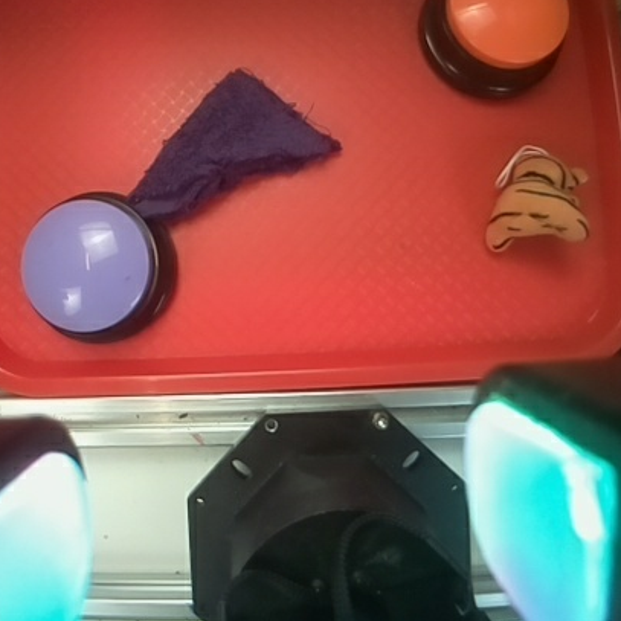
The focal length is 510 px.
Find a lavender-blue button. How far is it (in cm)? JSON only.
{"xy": [93, 264], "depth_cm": 26.8}
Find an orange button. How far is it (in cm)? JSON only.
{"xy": [505, 16], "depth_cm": 27.2}
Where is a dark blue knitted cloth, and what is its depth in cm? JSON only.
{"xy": [225, 156], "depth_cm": 28.1}
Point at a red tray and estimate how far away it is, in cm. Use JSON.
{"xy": [397, 307], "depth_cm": 29.8}
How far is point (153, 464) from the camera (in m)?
0.290
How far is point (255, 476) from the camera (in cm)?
26.9
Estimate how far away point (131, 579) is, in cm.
28.5
